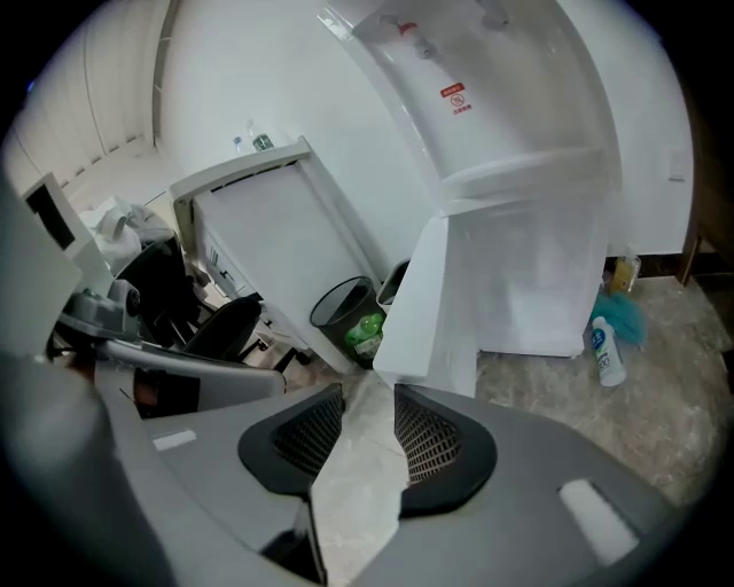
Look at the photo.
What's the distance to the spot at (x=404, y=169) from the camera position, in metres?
0.426
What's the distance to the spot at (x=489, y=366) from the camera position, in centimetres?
38.7
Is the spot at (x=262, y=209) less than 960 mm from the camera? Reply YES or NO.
YES.
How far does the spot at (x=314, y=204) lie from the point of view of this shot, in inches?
22.9
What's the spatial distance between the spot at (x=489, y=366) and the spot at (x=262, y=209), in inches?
30.3
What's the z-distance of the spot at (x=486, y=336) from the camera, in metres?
0.394
